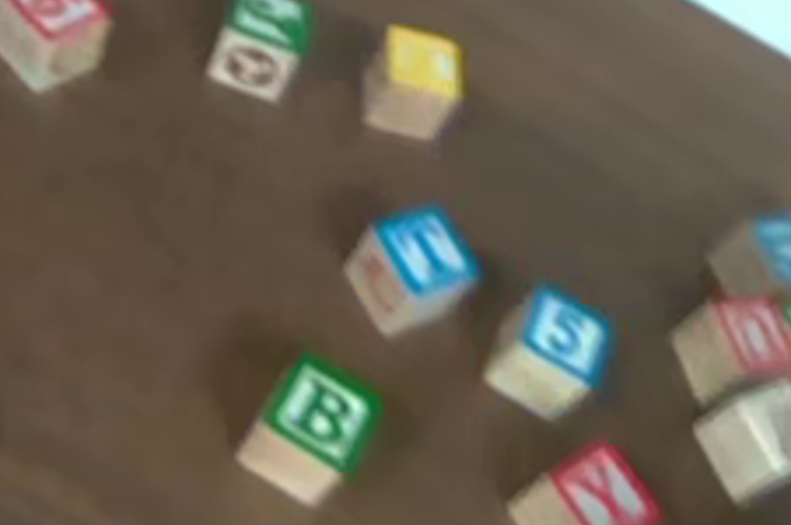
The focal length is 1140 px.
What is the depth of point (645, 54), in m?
0.575
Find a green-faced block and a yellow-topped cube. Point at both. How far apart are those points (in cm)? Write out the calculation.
Green-faced block: at (323, 411), depth ≈ 35.9 cm
Yellow-topped cube: at (414, 78), depth ≈ 46.1 cm
Difference in the image plane ≈ 11.6 cm
Depth difference = 46.1 - 35.9 = 10.2 cm
Straight-line distance = √(difference in the image plane² + depth difference²) = √(11.6² + 10.2²) = 15.4 cm
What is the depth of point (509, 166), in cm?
49.4
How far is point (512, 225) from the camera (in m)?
0.475
